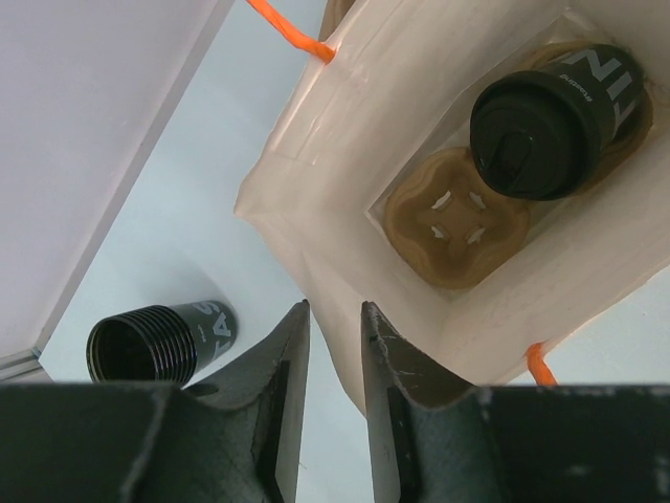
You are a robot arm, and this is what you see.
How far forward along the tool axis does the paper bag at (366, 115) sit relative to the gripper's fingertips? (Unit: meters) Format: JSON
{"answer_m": 0.126}
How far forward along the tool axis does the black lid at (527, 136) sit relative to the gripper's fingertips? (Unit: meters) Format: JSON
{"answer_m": 0.135}
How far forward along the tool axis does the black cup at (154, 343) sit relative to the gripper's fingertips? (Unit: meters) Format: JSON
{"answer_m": 0.087}
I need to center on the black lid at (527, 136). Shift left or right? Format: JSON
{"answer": "right"}
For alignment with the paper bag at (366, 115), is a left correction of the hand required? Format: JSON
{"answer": false}
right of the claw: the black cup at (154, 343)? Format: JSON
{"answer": false}
